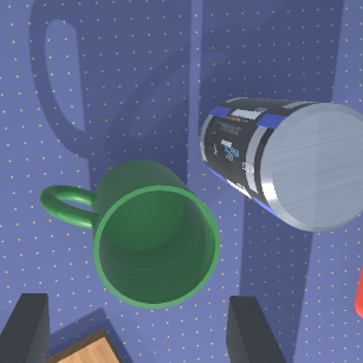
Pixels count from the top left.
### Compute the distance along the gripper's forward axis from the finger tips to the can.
Roughly 0.070m

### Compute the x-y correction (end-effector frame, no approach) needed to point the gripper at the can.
0.076m right and 0.035m up

